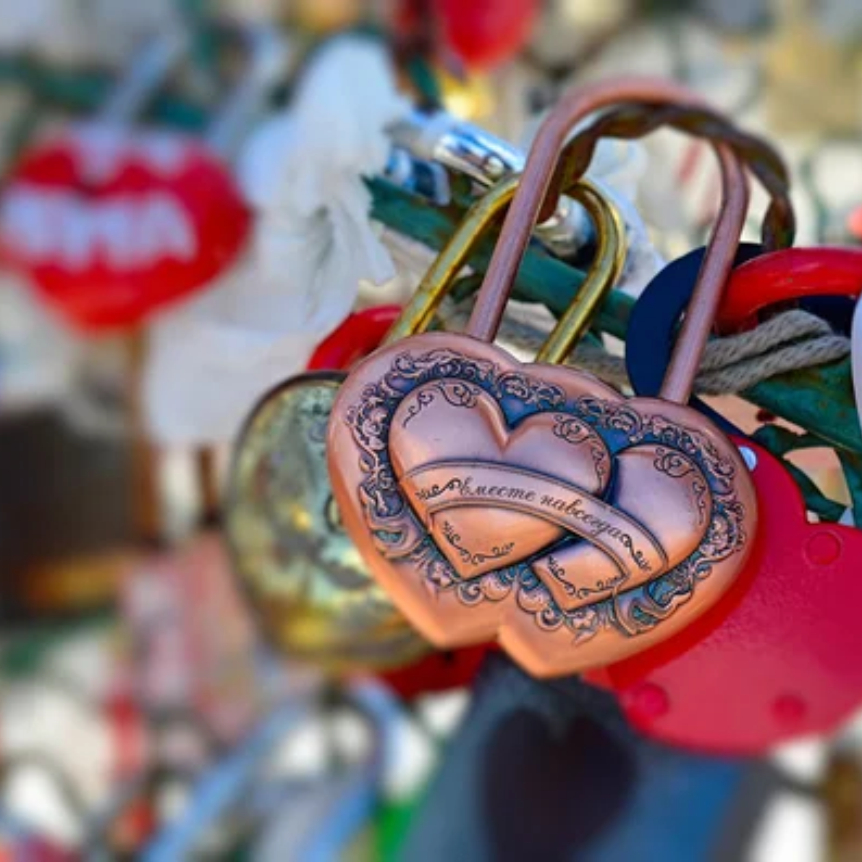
[request] How big is the gold-colored padlock at pixel (305, 504) along its longest side?
[reply] 9.1 cm
[request] Could you estimate how far the gold-colored padlock at pixel (305, 504) is from the camera?
[reply] 31.6 cm
[request] Estimate the small padlock at pixel (546, 463)'s real width, not how big it looks in the image.
[reply] 5.4 cm
[request] Compare the small padlock at pixel (546, 463) with the white ribbon at pixel (285, 250): which one is closer to the camera?
[reply] The small padlock
